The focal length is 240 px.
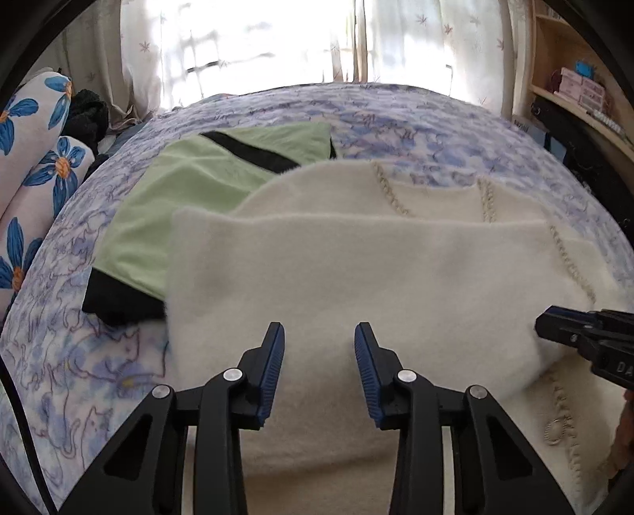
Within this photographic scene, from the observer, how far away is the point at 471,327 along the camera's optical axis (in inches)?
5.57

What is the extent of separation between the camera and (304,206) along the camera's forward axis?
206 millimetres

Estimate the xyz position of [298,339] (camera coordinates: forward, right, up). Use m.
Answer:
(0.141, -0.010, -0.042)

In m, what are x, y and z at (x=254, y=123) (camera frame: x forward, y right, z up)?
(0.476, -0.140, 0.335)

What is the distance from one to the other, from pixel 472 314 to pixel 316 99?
0.662 metres

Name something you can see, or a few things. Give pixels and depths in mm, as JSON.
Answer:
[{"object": "cream fleece garment", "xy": [357, 269], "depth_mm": 170}, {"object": "blue-and-white patterned sheet", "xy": [416, 119], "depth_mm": 472}]

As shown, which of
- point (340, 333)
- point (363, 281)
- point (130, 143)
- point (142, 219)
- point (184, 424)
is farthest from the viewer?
point (130, 143)

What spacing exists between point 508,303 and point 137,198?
0.383 metres

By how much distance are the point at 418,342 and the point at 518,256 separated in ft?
0.514

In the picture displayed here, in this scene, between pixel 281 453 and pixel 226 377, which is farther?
pixel 281 453

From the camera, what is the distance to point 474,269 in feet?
0.567

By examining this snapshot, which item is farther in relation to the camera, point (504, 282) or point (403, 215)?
point (403, 215)

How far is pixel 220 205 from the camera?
0.236 meters

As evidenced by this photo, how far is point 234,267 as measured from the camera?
16.7 centimetres

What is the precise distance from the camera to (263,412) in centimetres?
6.9

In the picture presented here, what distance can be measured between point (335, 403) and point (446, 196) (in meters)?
0.274

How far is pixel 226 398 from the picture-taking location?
65 millimetres

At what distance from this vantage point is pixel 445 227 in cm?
20.0
